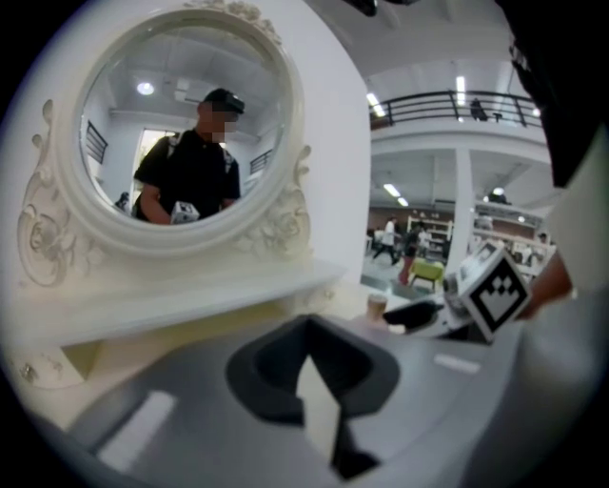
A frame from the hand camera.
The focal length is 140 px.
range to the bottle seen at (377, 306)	0.183 m
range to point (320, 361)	0.085 m
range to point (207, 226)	0.223 m
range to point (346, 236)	0.633 m
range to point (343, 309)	0.333 m
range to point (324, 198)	0.462 m
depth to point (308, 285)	0.259 m
